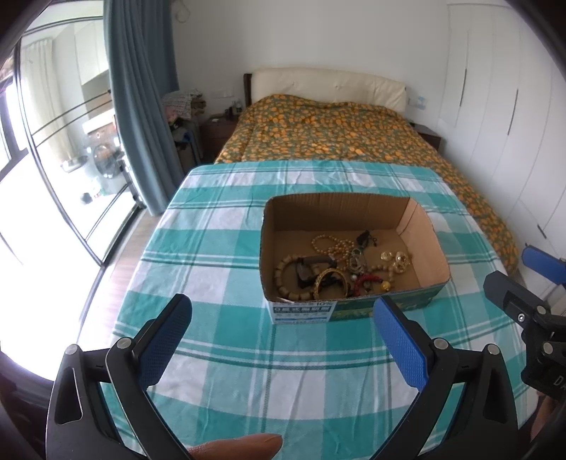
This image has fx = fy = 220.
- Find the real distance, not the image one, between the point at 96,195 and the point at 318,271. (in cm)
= 280.8
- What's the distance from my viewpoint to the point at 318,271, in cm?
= 35.9
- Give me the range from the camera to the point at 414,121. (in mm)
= 2054
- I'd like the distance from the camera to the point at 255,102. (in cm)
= 192.5
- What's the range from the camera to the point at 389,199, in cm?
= 38.2
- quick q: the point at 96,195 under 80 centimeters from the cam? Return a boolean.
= false
